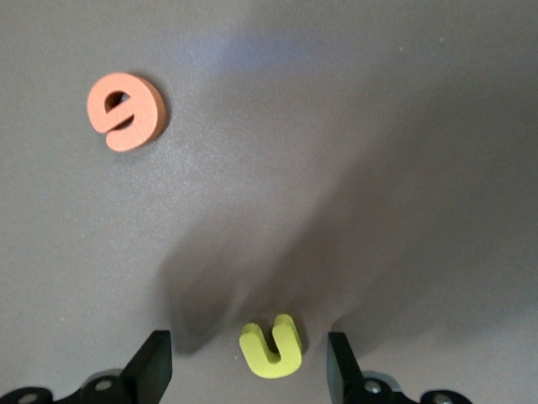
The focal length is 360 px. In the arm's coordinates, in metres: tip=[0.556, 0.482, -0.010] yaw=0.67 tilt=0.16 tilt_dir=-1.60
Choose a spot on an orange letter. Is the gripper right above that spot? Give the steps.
Orange letter: pixel (132, 120)
Going straight down, the gripper lands at: (251, 348)
Offset right in the picture ~ -0.039 m
Offset up in the picture ~ 0.100 m
Picture right, in the arm's axes = (cos(yaw), sin(yaw)) = (cos(0.67), sin(0.67)) = (0.784, 0.621)
Picture up, in the arm's axes = (-sin(yaw), cos(yaw)) = (-0.621, 0.784)
Move = offset right * picture right + offset up * picture up = -0.039 * (0.784, 0.621) + 0.100 * (-0.621, 0.784) = (-0.093, 0.054) m
Target = tip + move = (0.556, 0.482) + (-0.093, 0.054) = (0.463, 0.536) m
Distance to move = sqrt((-0.093)**2 + 0.054**2) = 0.108 m
Lined up (within 0.02 m)? 0.108 >= 0.02, so no
